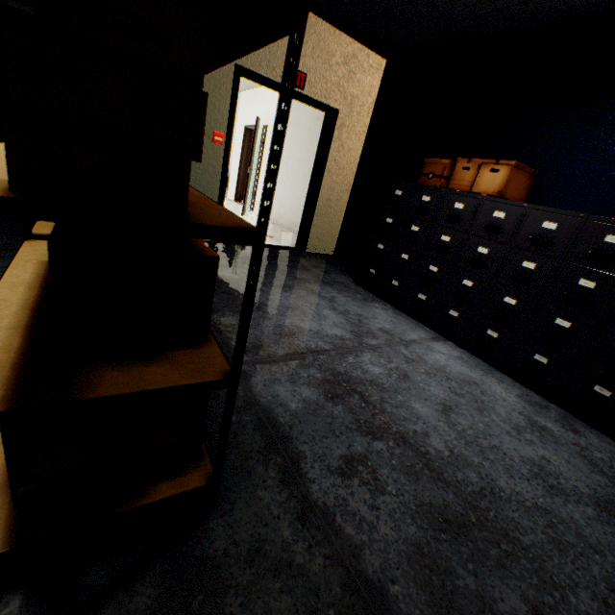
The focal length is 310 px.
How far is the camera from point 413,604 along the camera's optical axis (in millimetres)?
936

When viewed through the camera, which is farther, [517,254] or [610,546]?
[517,254]

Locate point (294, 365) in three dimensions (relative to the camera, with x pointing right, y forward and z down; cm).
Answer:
(-8, 197, 37)

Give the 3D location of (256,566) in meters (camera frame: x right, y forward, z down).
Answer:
(-0.16, 0.93, 0.78)

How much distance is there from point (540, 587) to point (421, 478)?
48 centimetres

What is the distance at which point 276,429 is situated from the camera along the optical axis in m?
1.45

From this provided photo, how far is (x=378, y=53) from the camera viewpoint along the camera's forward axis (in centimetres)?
435

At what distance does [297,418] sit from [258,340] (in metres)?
0.75

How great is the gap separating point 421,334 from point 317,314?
1049mm

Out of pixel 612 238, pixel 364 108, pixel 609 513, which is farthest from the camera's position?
pixel 364 108

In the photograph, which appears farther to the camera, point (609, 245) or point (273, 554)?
point (609, 245)

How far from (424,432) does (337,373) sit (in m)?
0.61

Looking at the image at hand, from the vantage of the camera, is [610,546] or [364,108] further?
[364,108]

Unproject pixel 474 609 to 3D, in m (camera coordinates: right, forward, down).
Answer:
(0.52, 0.96, 0.95)

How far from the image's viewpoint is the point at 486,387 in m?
2.32

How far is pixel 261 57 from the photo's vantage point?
146 inches

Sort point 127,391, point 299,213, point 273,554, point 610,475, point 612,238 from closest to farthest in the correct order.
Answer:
point 127,391 < point 273,554 < point 610,475 < point 612,238 < point 299,213

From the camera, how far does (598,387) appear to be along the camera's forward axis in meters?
2.13

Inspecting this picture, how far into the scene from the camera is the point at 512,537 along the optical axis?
122 centimetres

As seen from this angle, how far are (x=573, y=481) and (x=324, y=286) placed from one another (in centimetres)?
265

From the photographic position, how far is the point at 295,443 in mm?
1396

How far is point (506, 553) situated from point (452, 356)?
1.71 m

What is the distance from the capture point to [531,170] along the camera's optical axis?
2.71m
